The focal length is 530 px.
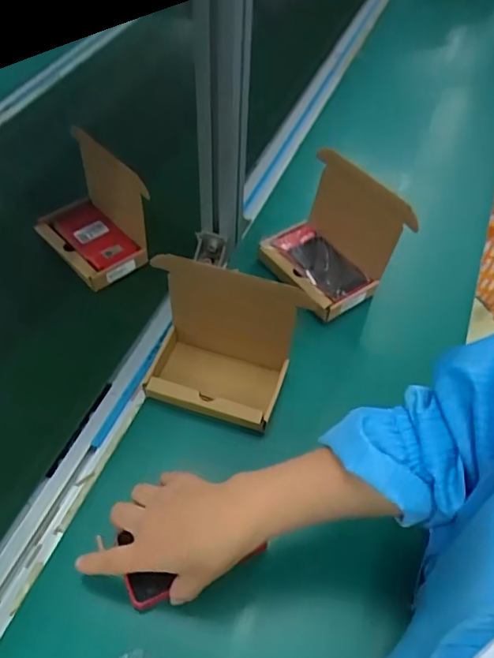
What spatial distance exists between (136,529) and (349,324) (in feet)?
1.246

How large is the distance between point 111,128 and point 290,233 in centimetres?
26.1

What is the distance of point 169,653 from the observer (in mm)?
416

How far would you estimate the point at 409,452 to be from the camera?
354mm

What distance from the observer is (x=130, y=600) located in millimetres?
428

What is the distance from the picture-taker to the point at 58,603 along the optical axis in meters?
0.436

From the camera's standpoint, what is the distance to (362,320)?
68.8 cm

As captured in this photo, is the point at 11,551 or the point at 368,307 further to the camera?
the point at 368,307

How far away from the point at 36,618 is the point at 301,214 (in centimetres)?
70.5

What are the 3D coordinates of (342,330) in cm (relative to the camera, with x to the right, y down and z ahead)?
(12.2, 0.2, 67.7)

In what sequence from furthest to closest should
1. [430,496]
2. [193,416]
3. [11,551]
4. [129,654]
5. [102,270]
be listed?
[102,270] > [193,416] > [11,551] > [129,654] > [430,496]

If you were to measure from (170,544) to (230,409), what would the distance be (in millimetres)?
166

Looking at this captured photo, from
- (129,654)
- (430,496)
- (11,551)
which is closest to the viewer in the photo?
(430,496)

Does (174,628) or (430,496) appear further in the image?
(174,628)

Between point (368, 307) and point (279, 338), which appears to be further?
point (368, 307)

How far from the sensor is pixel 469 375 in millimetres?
330

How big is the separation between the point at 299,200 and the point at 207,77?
44.6cm

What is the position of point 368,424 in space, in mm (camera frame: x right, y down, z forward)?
(83, 65, 360)

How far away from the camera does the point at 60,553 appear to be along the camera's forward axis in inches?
18.07

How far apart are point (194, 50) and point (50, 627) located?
498mm

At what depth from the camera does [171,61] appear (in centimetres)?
49.8

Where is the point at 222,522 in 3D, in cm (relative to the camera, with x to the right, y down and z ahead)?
(-1.7, 13.6, 37.1)

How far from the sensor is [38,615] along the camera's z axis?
1.416 ft
